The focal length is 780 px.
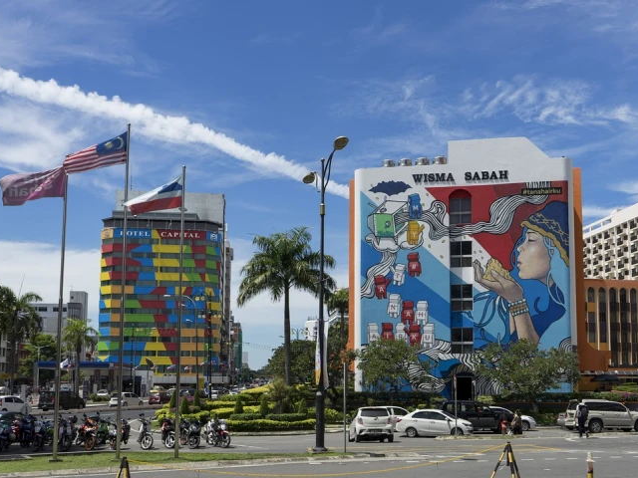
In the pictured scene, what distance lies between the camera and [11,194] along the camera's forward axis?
1030 inches

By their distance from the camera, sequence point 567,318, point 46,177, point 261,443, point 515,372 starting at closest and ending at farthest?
point 46,177 < point 261,443 < point 515,372 < point 567,318

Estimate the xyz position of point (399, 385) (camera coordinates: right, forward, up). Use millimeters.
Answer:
(6329, 61148, -11582)

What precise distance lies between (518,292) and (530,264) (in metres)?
2.62

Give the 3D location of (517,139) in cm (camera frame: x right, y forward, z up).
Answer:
(1735, 6733, 865)

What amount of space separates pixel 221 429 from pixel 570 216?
43.6 meters

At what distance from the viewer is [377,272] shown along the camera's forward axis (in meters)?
68.2

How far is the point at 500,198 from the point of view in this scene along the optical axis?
67.2 meters

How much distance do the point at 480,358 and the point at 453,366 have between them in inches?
225

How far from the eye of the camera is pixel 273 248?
5682 centimetres

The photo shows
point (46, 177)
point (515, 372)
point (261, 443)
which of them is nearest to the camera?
point (46, 177)

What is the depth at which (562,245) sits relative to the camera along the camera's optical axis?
217 feet

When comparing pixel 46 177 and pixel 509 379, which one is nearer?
pixel 46 177

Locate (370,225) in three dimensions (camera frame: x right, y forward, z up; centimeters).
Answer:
(455, 6869, 119)

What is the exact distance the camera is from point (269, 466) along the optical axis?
947 inches

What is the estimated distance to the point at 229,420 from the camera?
141 feet

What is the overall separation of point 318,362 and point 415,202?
4350cm

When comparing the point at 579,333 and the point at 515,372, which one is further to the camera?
the point at 579,333

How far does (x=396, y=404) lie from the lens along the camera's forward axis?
57200mm

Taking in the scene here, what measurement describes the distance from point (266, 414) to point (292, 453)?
17597 millimetres

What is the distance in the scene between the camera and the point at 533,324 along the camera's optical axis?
6523 cm

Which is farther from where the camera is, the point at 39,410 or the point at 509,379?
the point at 39,410

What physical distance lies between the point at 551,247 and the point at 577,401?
19.6 metres
